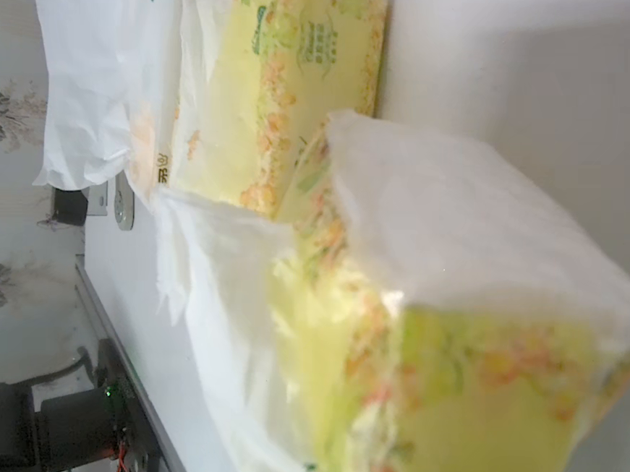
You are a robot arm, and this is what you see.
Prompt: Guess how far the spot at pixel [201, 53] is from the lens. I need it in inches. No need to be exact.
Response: 8in

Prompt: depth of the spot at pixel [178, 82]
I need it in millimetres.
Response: 260mm

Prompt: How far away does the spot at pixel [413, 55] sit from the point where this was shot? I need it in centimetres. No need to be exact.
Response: 17cm

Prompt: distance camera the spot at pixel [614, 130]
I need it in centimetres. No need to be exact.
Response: 10cm

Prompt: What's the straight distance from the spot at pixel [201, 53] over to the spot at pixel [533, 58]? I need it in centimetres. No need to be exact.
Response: 14cm

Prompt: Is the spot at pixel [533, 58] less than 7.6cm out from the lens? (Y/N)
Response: N

